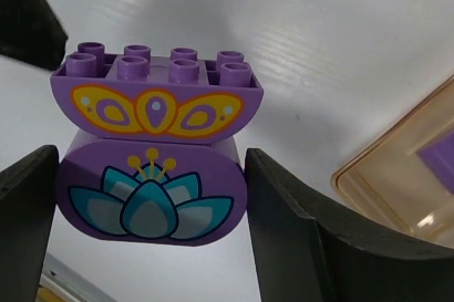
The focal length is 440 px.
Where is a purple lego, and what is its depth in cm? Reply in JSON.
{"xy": [150, 173], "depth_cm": 13.8}
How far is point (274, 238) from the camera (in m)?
0.105
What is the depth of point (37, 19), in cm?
12.9
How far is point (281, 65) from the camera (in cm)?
30.2
